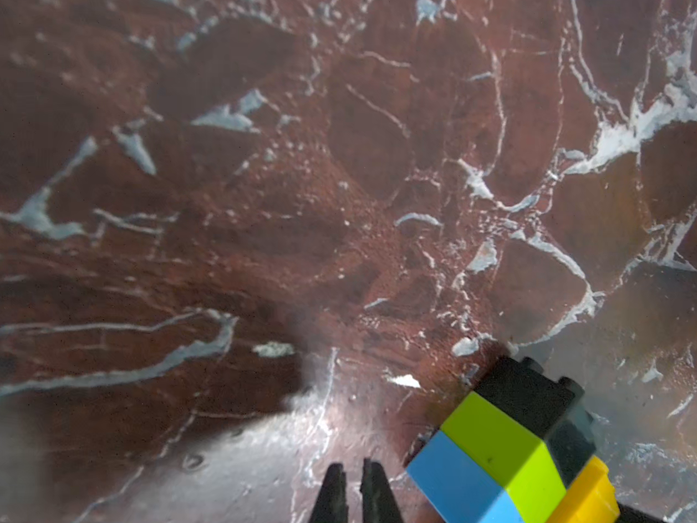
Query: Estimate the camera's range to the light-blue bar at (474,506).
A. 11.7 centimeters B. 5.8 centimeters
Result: A
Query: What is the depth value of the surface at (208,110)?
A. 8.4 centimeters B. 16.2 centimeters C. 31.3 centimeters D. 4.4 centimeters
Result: A
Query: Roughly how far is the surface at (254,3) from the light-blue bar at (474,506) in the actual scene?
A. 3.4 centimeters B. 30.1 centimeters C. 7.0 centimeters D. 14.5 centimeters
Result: D
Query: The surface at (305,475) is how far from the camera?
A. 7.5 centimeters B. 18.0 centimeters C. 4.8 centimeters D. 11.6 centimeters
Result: D
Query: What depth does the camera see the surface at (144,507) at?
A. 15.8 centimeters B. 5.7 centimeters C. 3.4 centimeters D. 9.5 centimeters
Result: D
